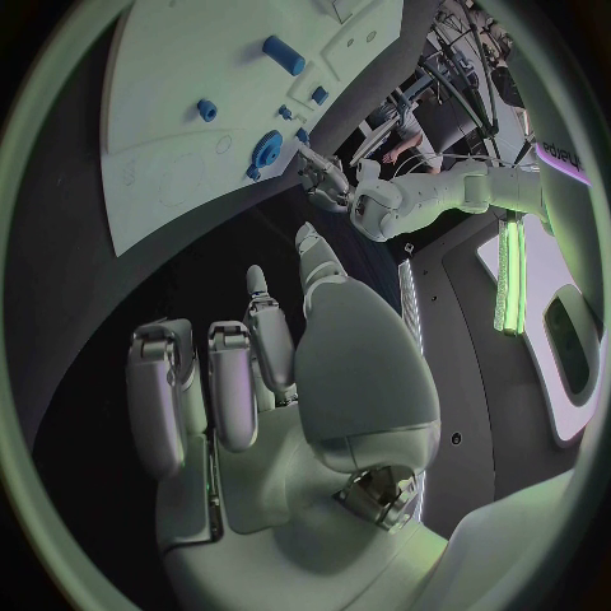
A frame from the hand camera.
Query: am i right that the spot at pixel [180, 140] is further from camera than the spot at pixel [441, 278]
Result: No.
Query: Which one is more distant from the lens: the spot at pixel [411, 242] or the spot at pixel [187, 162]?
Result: spot at pixel [411, 242]
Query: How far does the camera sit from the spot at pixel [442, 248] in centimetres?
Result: 189
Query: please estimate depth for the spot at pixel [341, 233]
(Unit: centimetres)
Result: 164
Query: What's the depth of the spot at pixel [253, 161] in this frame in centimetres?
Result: 24
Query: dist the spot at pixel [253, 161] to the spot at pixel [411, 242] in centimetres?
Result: 290
